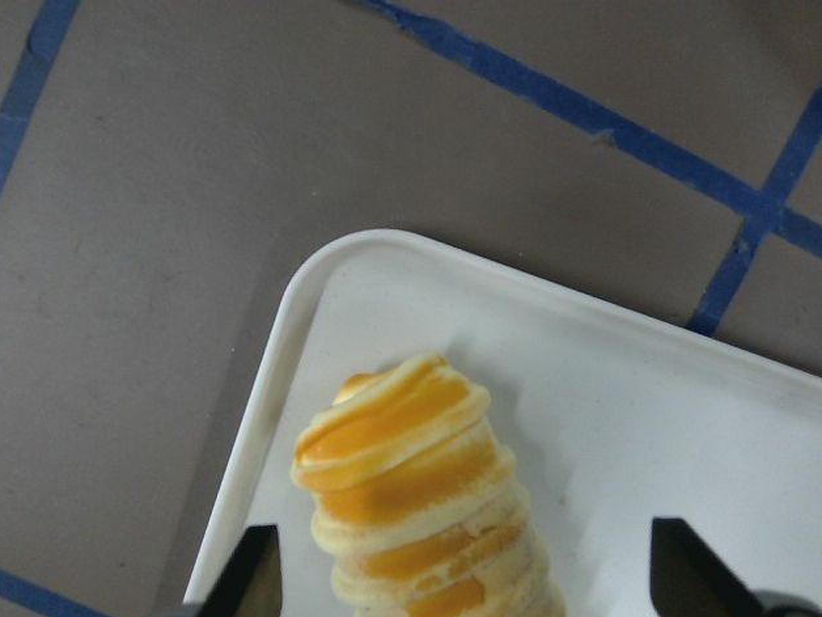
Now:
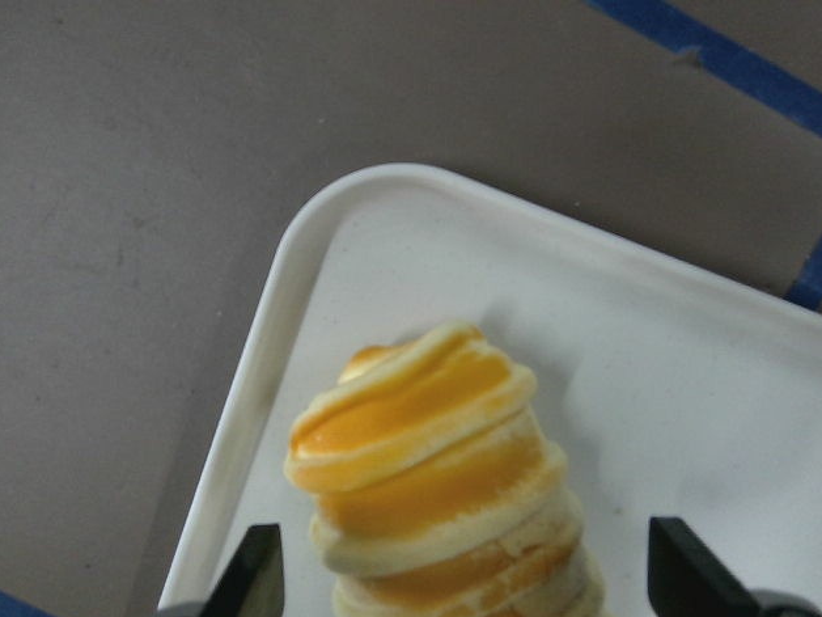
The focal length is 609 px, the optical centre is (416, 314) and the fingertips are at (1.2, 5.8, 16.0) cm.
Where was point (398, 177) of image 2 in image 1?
[376, 240]
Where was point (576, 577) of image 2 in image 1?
[525, 552]
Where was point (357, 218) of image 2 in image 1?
[345, 270]
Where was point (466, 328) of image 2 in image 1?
[434, 357]
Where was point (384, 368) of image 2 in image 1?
[369, 392]
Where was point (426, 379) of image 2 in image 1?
[403, 399]
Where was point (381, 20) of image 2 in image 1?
[360, 114]
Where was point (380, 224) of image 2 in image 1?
[363, 276]
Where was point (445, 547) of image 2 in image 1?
[419, 530]
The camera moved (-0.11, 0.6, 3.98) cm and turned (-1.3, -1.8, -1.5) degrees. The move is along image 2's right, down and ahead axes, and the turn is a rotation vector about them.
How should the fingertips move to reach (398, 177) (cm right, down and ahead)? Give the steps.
In image 1: (376, 240)
Lens distortion: small
Without the rotation = (376, 240) rotated by (1.3, 1.8, 1.5) degrees = (397, 225)
Disparity in y = 225 - 177 = 48 px
Pixels from centre = 225 - 314 = -89 px
Depth = (focal length * move down - pixels from centre * move ahead) / disparity = (609 * 0.6 - (-89) * 3.98) / 48 = (365.4 - (-354.22)) / 48 = 719.62 / 48 = 15.0 cm
Right of the camera = (x - centre x) * depth / focal length = (398 - 416) * 15.0 / 609 = -0.4 cm
Down from the camera = (y - centre y) * depth / focal length = (177 - 314) * 15.0 / 609 = -3.4 cm
Offset = (right, down, depth) - fingertips = (-0.4, -3.4, 15.0) - (1.2, 5.8, 16.0) = (-1.6, -9.2, -1.0) cm
If I closed now, would that point be between the fingertips? no
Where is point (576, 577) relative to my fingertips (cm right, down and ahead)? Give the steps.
In image 1: (525, 552)
Lens distortion: small
Without the rotation = (525, 552) rotated by (1.3, 1.8, 1.5) degrees = (538, 541)
Disparity in x = 538 - 576 = -38 px
Pixels from centre = 538 - 416 = 122 px
Depth = (focal length * move right - pixels from centre * move ahead) / disparity = (609 * (-0.11) - 122 * 3.98) / (-38) = (-66.99 - 485.56) / (-38) = -552.55 / (-38) = 14.5 cm
Right of the camera = (x - centre x) * depth / focal length = (576 - 416) * 14.5 / 609 = 3.8 cm
Down from the camera = (y - centre y) * depth / focal length = (577 - 314) * 14.5 / 609 = 6.3 cm
Offset = (right, down, depth) - fingertips = (3.8, 6.3, 14.5) - (1.2, 5.8, 16.0) = (2.6, 0.5, -1.5) cm
If I closed now, would that point be between the fingertips? maybe
